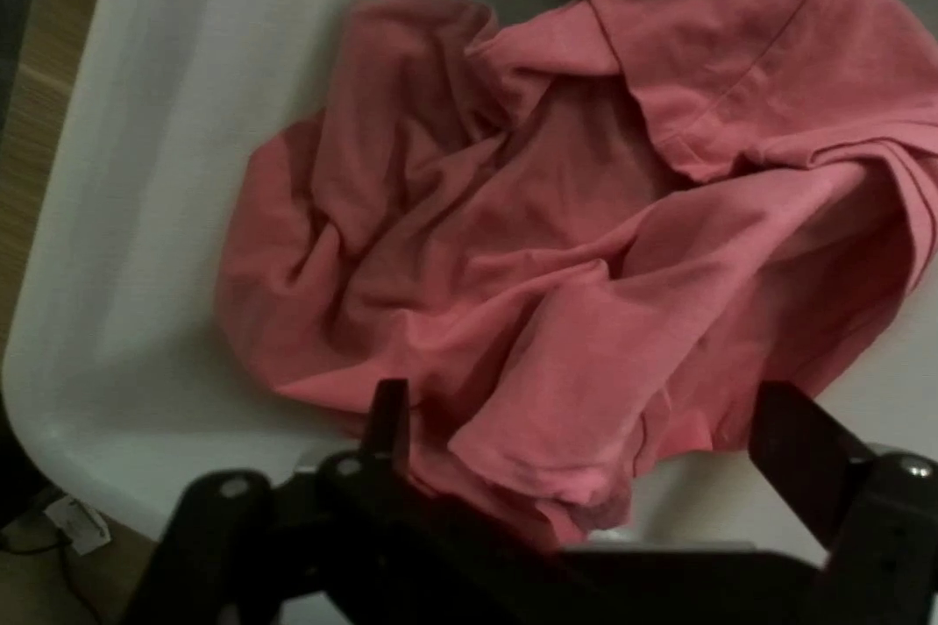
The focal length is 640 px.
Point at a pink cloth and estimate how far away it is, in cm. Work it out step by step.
Location: (593, 220)
Edge pixels: (221, 268), (923, 268)
Size in the image = 923 - 221 = 702 px
Real size ~ 23.4 cm
Depth = focal length * real size / size in the image = 640 * 23.4 / 702 = 21.3 cm
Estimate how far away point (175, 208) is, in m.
0.207
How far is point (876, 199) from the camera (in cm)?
19.6
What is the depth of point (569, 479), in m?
0.183
